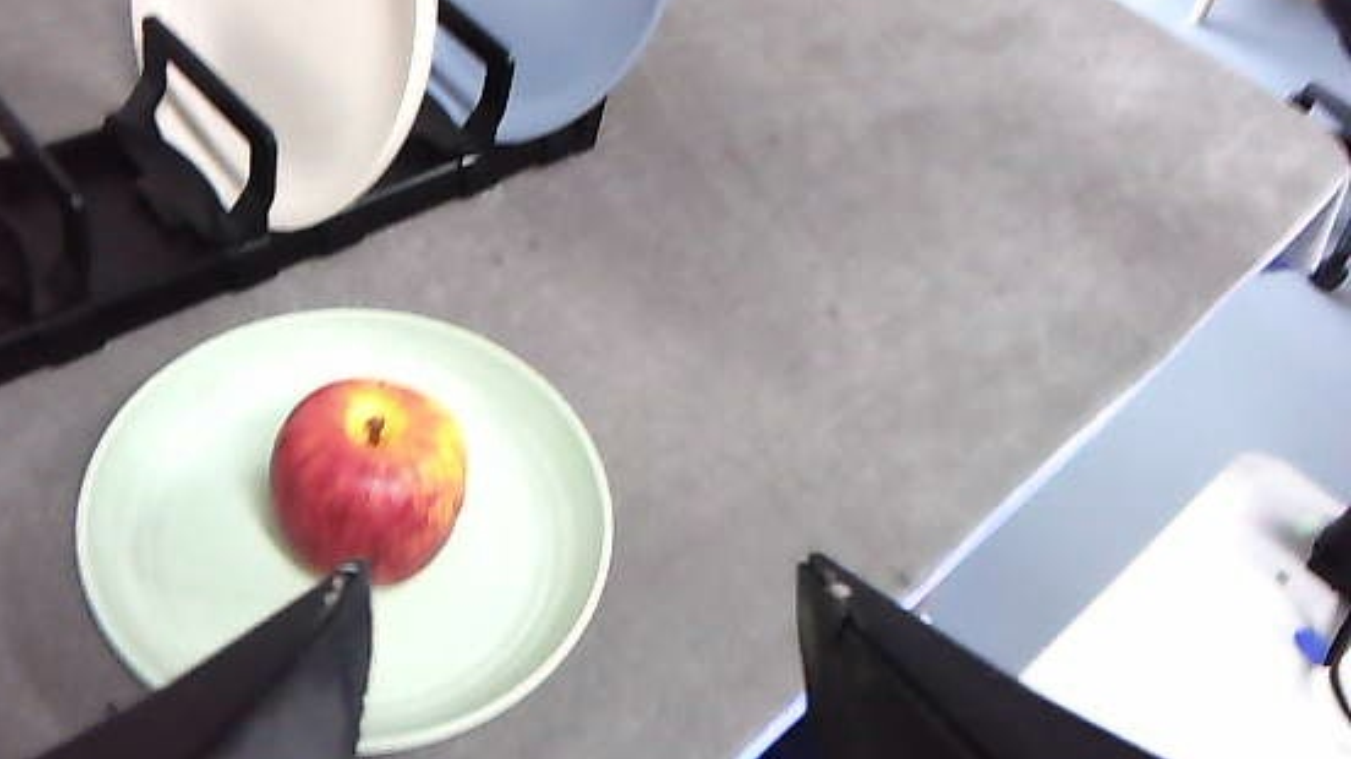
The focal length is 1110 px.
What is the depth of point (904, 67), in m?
0.76
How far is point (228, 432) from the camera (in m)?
0.46
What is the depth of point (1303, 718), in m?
0.48
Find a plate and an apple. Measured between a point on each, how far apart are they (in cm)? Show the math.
Plate: at (184, 559), depth: about 42.3 cm
Apple: at (368, 454), depth: about 39.3 cm
Offset in the image plane: about 8.6 cm
Depth offset = 42.3 - 39.3 = 3.0 cm
Total distance = sqrt(offset in the image plane^2 + depth offset^2) = sqrt(8.6^2 + 3.0^2) = 9.1 cm
